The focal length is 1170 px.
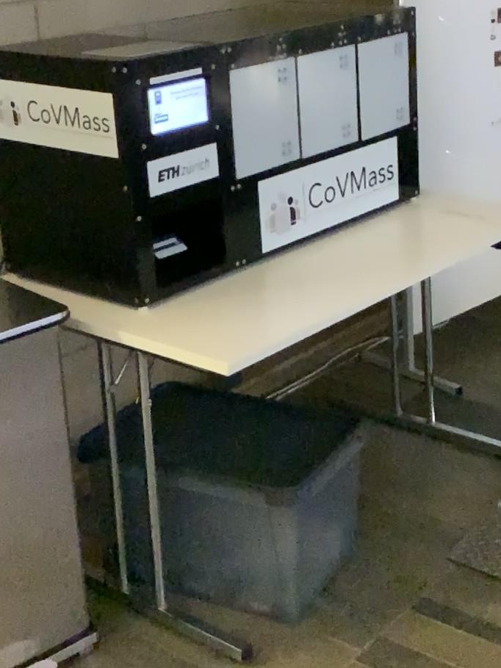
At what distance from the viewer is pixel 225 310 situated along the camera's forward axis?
242 centimetres

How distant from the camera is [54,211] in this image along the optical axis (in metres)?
2.53

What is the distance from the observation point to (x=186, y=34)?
11.0 ft

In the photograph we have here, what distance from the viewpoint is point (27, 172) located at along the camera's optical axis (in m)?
2.55

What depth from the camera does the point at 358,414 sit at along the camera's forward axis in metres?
3.50

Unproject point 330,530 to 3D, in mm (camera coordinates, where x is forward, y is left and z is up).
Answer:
(2648, -178, -432)

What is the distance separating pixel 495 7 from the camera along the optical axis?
11.8ft

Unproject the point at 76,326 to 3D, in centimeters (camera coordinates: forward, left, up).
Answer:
(243, 35, 2)

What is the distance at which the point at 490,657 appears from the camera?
2.45m

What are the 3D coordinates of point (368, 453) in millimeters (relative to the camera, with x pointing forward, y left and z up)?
(3312, -331, -333)

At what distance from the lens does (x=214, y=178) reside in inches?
100.0

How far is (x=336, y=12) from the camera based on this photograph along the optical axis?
3.82m
